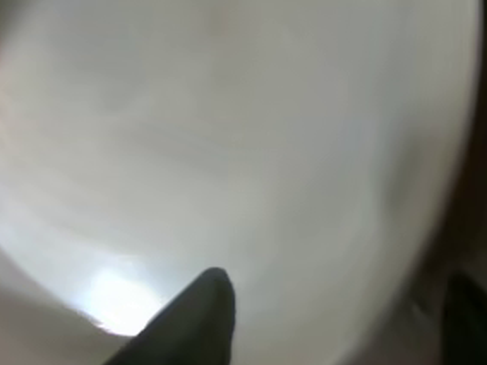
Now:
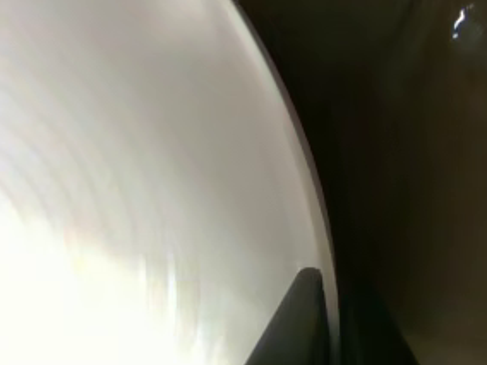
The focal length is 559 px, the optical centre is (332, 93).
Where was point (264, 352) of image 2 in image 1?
on the gripper
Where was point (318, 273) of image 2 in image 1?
on the gripper
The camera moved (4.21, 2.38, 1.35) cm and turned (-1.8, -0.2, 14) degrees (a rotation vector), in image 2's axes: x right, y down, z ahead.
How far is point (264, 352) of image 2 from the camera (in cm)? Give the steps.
Same point in image 1: it moves with the camera, so can't triangulate
Depth ≈ 6.5 cm
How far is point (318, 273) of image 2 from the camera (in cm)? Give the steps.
Same point in image 1: it moves with the camera, so can't triangulate
Depth ≈ 8.9 cm
